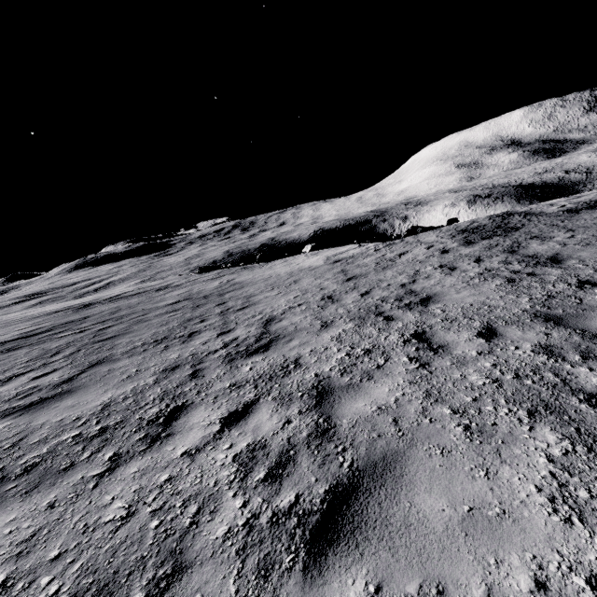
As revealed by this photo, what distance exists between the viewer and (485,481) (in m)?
2.35

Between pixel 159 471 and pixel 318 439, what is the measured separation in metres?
1.71

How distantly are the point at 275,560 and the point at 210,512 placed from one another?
29.7 inches

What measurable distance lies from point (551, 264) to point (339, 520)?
28.9 ft

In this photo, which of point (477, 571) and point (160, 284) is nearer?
point (477, 571)

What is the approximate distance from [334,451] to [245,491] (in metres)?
0.90

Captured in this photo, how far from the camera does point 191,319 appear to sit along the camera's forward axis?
9.87 m

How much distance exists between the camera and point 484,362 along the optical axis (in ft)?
13.3

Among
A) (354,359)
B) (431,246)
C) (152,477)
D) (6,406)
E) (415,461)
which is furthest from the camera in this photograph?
(431,246)

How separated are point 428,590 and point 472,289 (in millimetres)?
6906

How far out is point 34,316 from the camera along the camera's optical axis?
18109mm

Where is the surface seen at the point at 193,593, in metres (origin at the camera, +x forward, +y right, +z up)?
(1.96, -0.69, -1.94)

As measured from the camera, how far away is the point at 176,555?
222 centimetres

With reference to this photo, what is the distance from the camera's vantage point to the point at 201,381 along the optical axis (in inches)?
205

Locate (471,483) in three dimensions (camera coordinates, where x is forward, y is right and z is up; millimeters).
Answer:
(2357, 1367, -1462)

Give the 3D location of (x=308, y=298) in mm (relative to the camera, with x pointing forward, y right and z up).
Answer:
(9445, 310, -15)

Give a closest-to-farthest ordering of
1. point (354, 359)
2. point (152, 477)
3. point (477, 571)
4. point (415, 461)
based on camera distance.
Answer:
point (477, 571) < point (415, 461) < point (152, 477) < point (354, 359)

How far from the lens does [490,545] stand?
191 centimetres

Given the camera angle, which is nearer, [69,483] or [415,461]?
[415,461]

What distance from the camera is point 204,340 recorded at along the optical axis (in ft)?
24.3

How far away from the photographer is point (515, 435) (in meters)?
2.76

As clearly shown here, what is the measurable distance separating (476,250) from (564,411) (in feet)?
31.2
